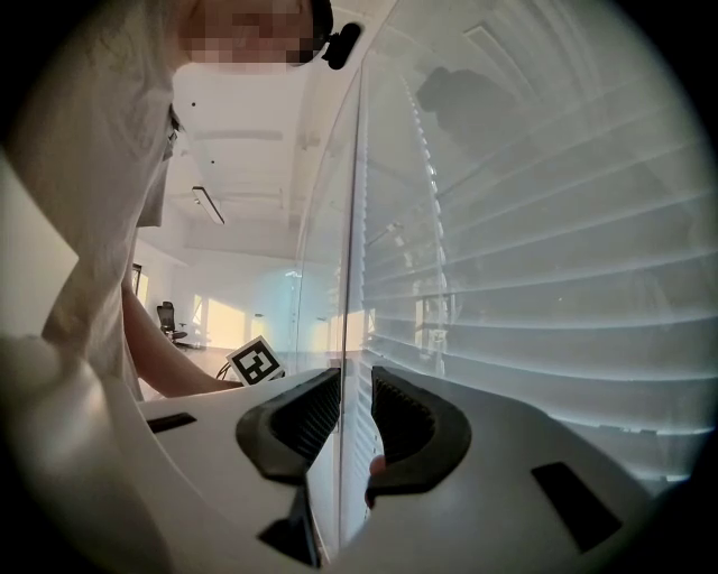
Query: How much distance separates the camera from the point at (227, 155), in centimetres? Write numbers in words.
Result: one hundred eighty-eight centimetres
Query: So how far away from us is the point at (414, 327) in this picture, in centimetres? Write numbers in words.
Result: sixteen centimetres
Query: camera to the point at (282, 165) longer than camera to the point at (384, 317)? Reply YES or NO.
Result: YES
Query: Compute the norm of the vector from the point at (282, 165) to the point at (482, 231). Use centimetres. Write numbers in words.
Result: three hundred twenty centimetres
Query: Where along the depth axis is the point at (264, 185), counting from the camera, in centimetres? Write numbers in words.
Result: two hundred seventy-four centimetres
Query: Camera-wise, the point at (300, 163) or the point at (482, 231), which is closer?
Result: the point at (482, 231)
